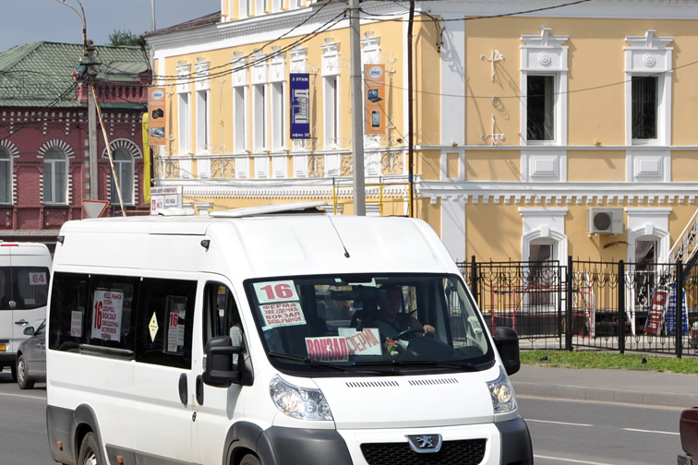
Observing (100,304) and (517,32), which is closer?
(100,304)

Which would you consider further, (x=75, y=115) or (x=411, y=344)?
(x=75, y=115)

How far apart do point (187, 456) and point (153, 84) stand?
41.2m

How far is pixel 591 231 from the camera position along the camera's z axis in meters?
41.1

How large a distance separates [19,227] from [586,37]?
106 feet

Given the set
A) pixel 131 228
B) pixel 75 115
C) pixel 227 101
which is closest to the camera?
pixel 131 228

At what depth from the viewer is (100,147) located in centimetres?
6810

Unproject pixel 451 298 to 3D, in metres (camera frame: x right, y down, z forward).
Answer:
(0.75, 0.48, 11.08)

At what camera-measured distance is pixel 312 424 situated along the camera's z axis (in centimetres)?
997

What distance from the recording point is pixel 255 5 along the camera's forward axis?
46451 millimetres

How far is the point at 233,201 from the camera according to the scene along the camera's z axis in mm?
47809

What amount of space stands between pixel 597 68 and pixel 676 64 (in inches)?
83.5

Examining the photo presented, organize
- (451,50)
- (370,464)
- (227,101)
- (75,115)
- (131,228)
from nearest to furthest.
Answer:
(370,464) < (131,228) < (451,50) < (227,101) < (75,115)

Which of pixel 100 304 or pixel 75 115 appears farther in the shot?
pixel 75 115

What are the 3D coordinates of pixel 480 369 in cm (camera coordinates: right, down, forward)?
(92, 95, 1060)

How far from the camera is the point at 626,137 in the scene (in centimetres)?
4123

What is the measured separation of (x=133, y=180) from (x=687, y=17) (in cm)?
3408

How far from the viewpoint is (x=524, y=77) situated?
40.7m

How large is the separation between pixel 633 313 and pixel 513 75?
30.5 ft

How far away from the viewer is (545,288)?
35172mm

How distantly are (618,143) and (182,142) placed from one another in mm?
16171

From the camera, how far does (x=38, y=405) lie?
24.2 metres

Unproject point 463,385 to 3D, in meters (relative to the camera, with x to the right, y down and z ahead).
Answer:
(0.78, 1.04, 10.32)
